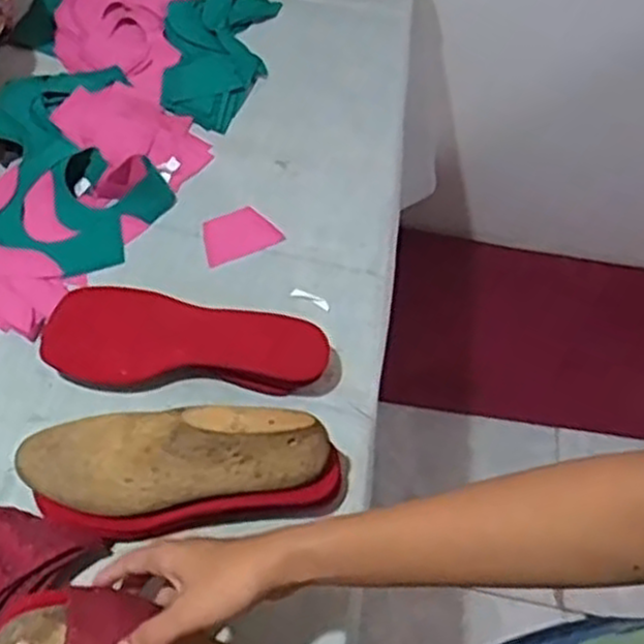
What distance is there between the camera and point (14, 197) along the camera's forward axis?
75.9cm

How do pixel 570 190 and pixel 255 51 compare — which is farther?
pixel 570 190

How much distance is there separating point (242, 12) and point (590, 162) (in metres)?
0.757

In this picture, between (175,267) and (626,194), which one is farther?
(626,194)

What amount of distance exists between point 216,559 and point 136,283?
33.0 cm

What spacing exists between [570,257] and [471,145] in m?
0.392

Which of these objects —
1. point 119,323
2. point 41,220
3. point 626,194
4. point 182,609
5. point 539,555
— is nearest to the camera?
point 539,555

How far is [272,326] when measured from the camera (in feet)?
2.251

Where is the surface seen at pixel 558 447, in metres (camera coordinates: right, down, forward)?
(0.433, 0.226, 1.552)

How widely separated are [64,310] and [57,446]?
13.6 centimetres

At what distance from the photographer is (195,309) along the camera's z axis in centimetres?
70.1

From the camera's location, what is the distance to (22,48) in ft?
2.857

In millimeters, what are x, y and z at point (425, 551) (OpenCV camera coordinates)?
(55, 125, 461)

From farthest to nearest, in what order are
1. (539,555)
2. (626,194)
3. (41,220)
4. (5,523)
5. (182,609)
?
(626,194) → (41,220) → (5,523) → (182,609) → (539,555)

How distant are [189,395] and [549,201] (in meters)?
1.054

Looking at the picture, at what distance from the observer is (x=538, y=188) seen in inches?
60.24

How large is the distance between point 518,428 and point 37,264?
3.471 feet

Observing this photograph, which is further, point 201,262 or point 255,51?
point 255,51

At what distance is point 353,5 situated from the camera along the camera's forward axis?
3.154 ft

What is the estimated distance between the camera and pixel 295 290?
0.757m

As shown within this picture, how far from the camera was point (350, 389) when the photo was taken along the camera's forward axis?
718mm

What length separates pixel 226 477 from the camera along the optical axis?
0.602 meters

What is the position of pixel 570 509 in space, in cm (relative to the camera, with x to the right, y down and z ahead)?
(12.4, 9.3, 42.8)
